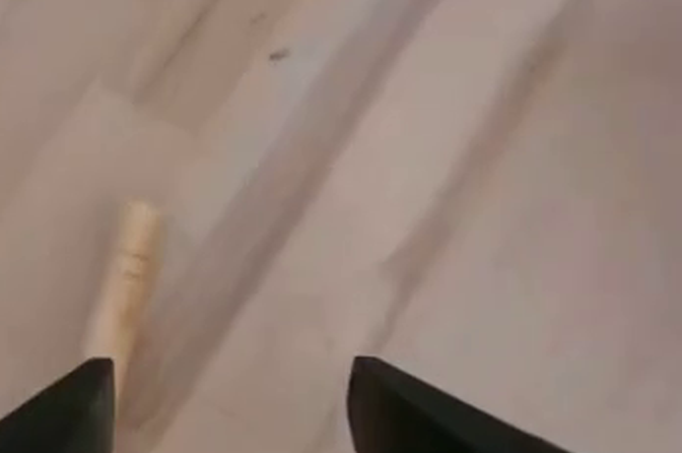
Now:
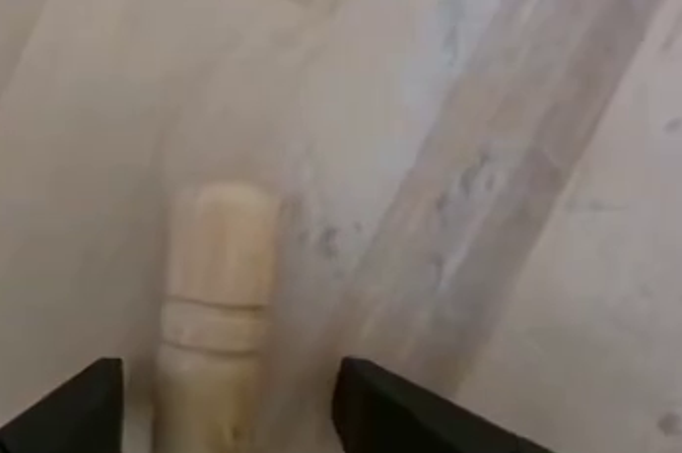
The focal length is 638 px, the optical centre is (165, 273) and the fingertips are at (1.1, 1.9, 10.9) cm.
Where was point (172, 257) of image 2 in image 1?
[113, 231]
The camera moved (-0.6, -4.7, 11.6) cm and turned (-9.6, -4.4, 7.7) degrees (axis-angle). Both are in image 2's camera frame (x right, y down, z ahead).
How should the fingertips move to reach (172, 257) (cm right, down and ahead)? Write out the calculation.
Match in image 1: (113, 231)
Lens distortion: small
Without the rotation = (113, 231) rotated by (9.6, 4.4, -7.7) degrees = (149, 126)
Disparity in y = 126 - 257 = -131 px
Pixels from centre = 126 - 273 = -147 px
Depth = (focal length · move down - pixels from centre · move ahead) / disparity = (638 · (-4.7) - (-147) · 11.6) / (-131) = (-2998.6 - (-1705.2)) / (-131) = -1293.4 / (-131) = 9.9 cm
Right of the camera = (x - centre x) · depth / focal length = (172 - 165) · 9.9 / 638 = 0.1 cm
Down from the camera = (y - centre y) · depth / focal length = (257 - 273) · 9.9 / 638 = -0.2 cm
Offset = (right, down, depth) - fingertips = (0.1, -0.2, 9.9) - (1.1, 1.9, 10.9) = (-1.0, -2.1, -1.0) cm
Between the fingers? no
